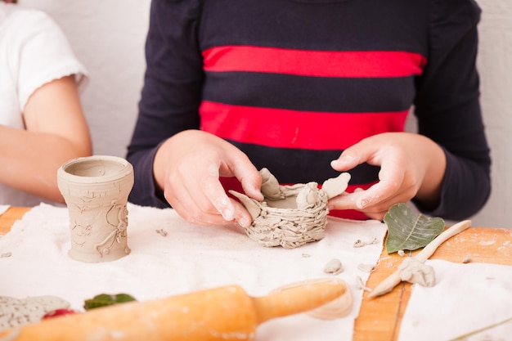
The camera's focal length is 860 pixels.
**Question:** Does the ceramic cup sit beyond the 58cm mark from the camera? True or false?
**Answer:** true

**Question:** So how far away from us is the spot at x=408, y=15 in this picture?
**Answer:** around 117.2cm

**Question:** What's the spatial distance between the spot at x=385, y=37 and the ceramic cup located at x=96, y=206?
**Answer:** around 48.9cm

